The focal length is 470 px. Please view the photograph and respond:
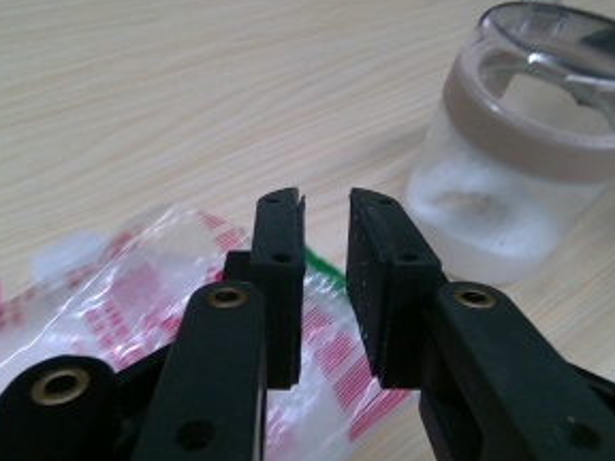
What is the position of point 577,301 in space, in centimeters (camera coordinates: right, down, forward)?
(13.5, 3.6, 23.6)

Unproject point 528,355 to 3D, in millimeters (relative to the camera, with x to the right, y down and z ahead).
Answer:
(29, 17, 62)

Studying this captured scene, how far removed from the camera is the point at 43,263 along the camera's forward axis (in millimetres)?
207

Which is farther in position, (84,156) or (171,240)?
(84,156)

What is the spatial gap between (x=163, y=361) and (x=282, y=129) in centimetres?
23.8

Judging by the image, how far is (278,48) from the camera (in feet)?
1.159

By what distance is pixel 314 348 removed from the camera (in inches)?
6.52

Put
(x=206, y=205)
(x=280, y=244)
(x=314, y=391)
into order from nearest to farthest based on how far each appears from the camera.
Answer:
(x=280, y=244)
(x=314, y=391)
(x=206, y=205)

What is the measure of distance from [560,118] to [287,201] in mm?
121

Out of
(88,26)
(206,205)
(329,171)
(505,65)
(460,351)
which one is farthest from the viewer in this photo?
(88,26)

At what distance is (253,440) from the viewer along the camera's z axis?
50 millimetres

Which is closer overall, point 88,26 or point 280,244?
point 280,244

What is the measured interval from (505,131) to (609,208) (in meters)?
0.151

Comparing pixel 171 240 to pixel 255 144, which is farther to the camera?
pixel 255 144

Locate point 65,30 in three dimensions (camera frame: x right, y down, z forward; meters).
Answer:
(-0.182, -0.150, 0.339)

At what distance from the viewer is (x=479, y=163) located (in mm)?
191

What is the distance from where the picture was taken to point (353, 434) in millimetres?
145

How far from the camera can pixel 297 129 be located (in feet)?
0.970

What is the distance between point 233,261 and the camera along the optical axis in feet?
0.302

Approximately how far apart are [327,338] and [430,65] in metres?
0.270

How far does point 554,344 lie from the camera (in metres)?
0.219

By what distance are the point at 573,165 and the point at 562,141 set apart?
0.012 metres

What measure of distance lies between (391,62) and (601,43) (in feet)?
0.629
